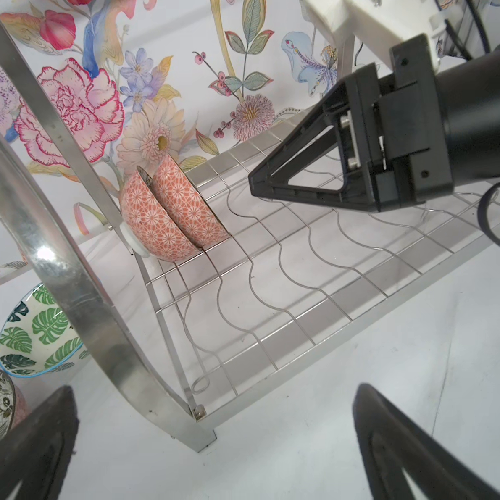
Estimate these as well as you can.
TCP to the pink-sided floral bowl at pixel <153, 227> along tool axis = 7.7 inches.
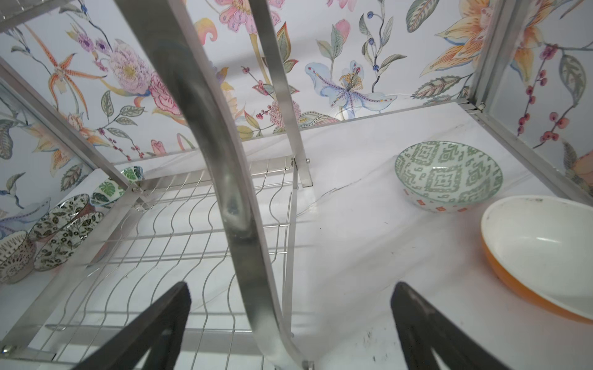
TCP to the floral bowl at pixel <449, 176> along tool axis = 8.9 inches.
